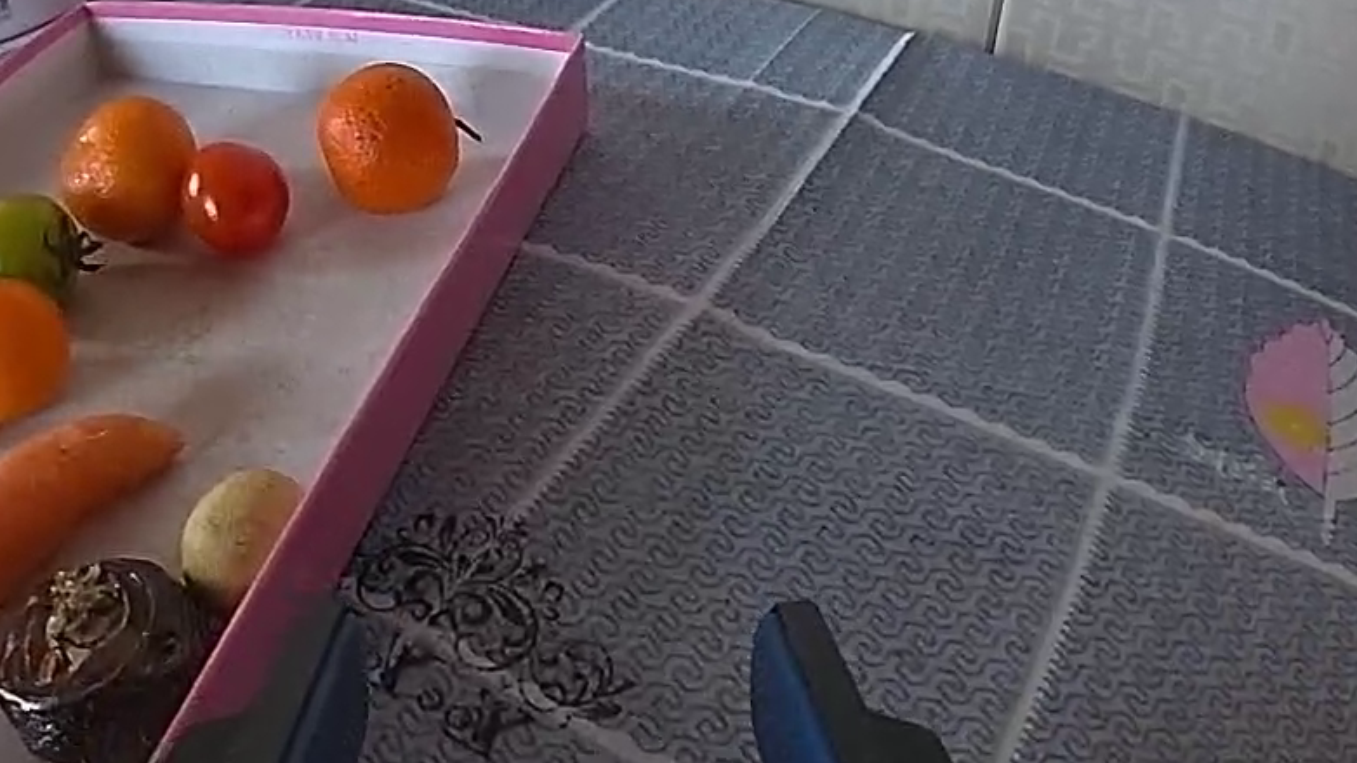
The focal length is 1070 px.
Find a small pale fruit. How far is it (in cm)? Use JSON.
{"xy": [240, 515], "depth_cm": 18.1}
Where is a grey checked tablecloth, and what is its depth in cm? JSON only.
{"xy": [1013, 520], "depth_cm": 20.4}
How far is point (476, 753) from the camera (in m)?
0.173
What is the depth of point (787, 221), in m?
0.278
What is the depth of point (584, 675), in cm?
18.4
